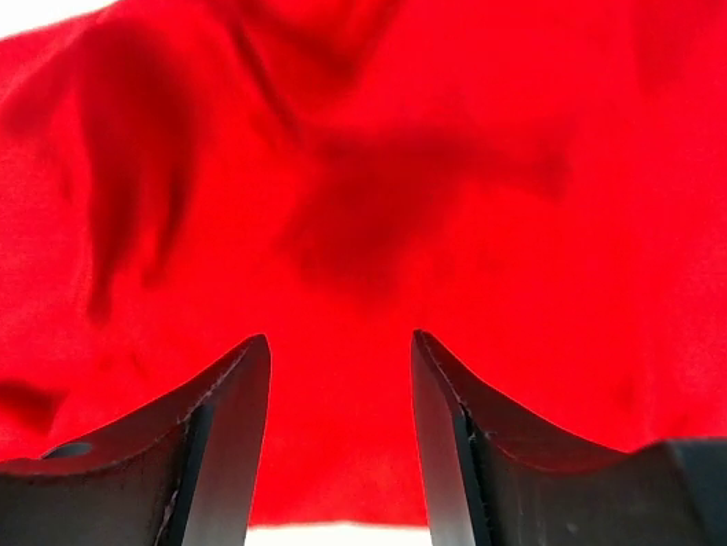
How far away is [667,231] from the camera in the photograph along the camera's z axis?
158mm

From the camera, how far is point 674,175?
0.15 metres

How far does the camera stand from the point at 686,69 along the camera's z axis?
0.438 ft

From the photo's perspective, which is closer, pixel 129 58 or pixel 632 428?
pixel 129 58

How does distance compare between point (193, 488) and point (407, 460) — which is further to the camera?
point (407, 460)

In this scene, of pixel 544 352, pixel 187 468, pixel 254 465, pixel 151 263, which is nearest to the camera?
pixel 187 468

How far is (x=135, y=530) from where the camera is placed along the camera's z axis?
0.06m

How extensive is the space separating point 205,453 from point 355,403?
105 millimetres

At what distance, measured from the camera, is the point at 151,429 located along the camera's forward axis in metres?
0.08

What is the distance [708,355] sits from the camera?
0.18 metres

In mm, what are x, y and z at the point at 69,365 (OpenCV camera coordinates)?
(-97, 30, 176)

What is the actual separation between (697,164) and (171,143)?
140 millimetres

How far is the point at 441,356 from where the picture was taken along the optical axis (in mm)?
122

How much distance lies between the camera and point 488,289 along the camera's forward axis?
17.1 centimetres

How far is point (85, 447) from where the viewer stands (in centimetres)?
7.4

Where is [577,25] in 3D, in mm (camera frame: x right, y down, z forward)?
(51, -59, 130)

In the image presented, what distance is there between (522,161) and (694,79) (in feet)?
0.15

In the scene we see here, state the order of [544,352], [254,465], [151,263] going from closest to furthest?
[254,465]
[151,263]
[544,352]

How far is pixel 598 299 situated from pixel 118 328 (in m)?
0.15

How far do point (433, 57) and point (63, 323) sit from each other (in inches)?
5.27

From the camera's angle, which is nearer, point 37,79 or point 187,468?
point 187,468

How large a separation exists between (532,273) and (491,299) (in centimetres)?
1.5

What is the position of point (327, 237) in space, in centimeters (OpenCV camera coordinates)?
(-1.0, -1.0, 15.6)
